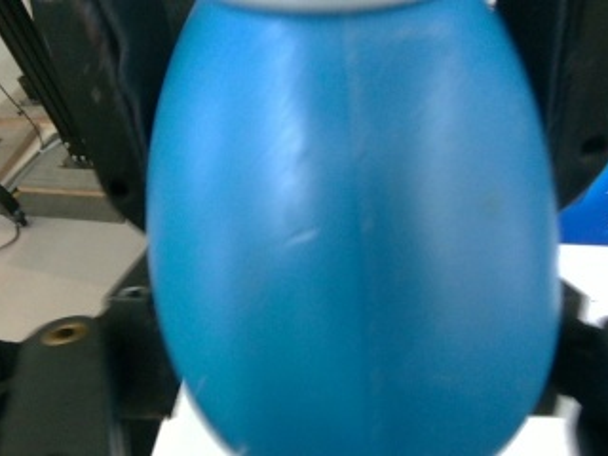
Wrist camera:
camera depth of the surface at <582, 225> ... 0.34 meters
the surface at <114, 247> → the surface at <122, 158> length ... 1.37 meters
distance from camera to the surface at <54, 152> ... 1.65 meters
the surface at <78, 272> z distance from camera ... 1.25 meters
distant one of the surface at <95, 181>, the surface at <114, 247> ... the surface at <95, 181>
